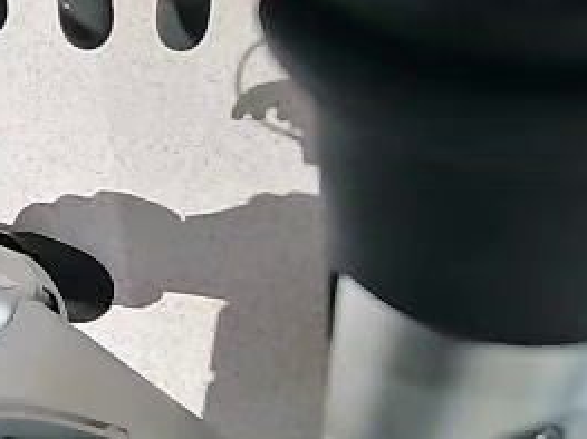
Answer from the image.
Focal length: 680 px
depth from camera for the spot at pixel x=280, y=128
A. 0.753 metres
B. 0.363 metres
A. 0.753 metres
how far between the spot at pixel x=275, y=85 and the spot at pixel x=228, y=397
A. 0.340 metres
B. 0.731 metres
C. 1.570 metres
A. 0.340 metres
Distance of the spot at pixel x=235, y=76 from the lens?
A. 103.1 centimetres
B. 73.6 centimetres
B. 73.6 centimetres
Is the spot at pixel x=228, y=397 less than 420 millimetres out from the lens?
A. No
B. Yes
A. No
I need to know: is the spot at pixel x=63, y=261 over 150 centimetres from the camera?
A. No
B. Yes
A. No
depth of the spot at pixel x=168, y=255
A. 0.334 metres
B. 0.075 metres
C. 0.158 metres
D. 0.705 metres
D. 0.705 metres
